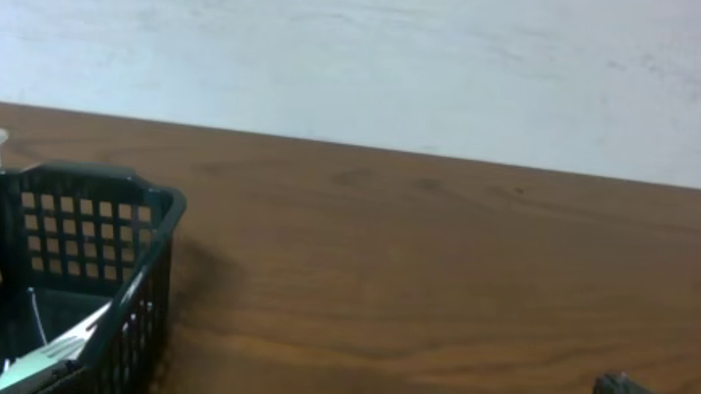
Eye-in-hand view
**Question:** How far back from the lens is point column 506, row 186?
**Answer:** Maybe 22.8 inches.

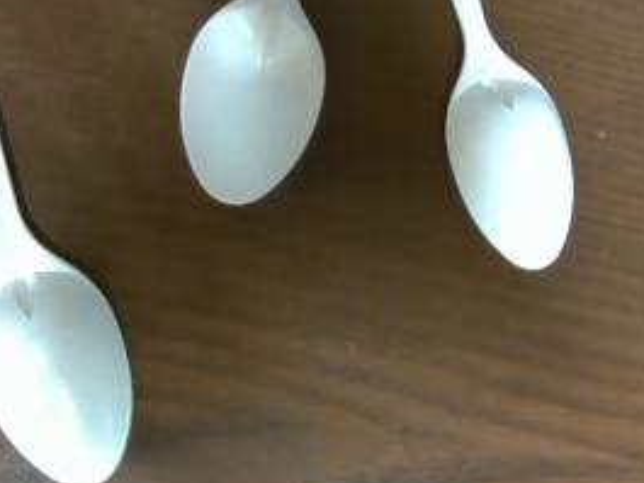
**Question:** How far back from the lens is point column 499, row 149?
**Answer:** Maybe 9.0 inches.

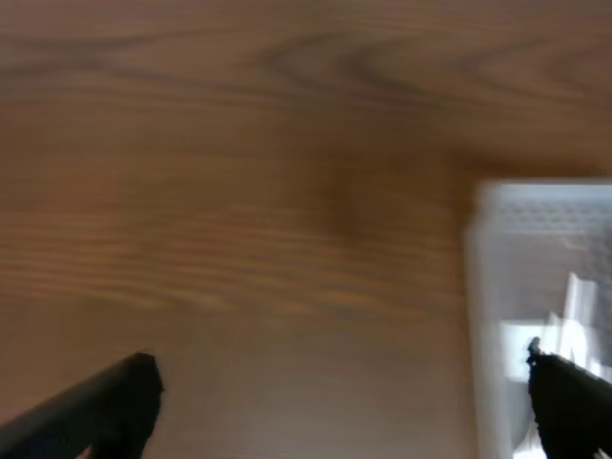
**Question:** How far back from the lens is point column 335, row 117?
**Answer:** Maybe 15.8 inches.

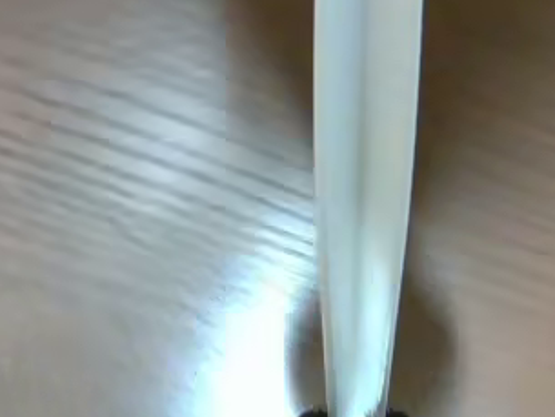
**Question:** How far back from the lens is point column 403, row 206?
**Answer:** Maybe 4.4 inches.

